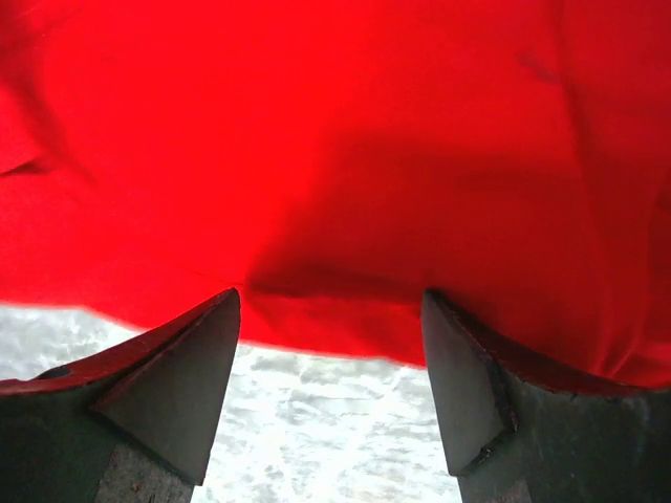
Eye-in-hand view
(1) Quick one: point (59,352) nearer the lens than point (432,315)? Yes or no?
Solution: No
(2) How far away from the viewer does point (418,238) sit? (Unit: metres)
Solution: Around 0.137 m.
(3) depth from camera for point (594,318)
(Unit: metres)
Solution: Approximately 0.131 m.
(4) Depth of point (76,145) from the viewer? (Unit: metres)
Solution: Roughly 0.160 m from the viewpoint.
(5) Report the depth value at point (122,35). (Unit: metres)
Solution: 0.131 m or so.
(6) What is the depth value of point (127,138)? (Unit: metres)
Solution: Roughly 0.153 m from the viewpoint.
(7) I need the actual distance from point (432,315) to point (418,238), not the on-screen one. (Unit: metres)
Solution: They're about 0.026 m apart.
